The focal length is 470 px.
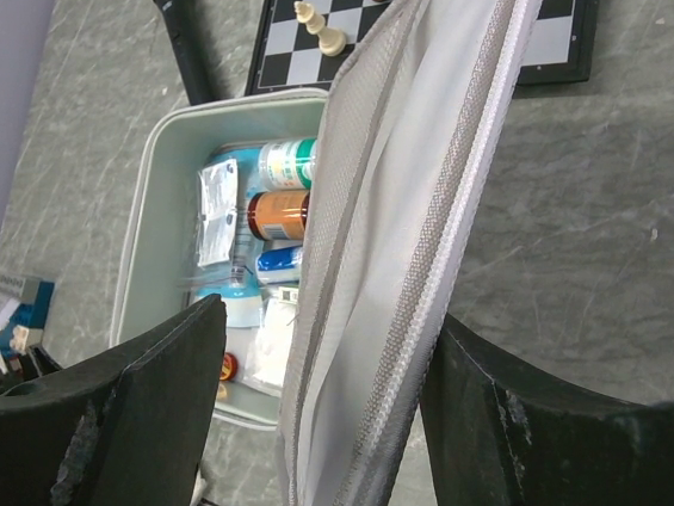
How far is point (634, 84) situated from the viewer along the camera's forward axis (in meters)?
0.328

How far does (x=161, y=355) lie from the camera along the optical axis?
9.5 centimetres

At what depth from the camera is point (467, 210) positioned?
4.32 inches

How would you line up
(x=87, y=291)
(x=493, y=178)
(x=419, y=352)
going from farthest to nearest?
1. (x=87, y=291)
2. (x=493, y=178)
3. (x=419, y=352)

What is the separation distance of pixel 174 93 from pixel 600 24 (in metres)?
0.456

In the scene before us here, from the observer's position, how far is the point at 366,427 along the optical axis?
112 mm

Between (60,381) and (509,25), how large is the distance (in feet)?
0.403

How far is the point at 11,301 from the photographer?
0.437 m

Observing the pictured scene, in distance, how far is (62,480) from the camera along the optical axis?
62 mm

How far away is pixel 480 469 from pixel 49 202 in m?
0.743

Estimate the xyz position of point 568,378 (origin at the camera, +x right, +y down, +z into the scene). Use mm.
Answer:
(157, 85, 318)

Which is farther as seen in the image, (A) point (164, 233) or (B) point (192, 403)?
(A) point (164, 233)

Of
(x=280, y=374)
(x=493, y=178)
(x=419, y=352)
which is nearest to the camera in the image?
(x=419, y=352)

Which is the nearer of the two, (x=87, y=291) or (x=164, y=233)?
(x=164, y=233)

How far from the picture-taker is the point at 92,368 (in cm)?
8.6

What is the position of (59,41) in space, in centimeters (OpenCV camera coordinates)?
(-44.3, -33.8, 73.1)

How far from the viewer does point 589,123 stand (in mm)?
337

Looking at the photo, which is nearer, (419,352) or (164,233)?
(419,352)

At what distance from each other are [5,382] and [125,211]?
24.5 centimetres

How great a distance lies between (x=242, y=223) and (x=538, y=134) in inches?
10.36

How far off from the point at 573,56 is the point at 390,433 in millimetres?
327

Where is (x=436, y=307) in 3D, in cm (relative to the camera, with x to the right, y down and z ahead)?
(2.3, 1.3, 11.0)

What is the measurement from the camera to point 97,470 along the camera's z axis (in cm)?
7.0
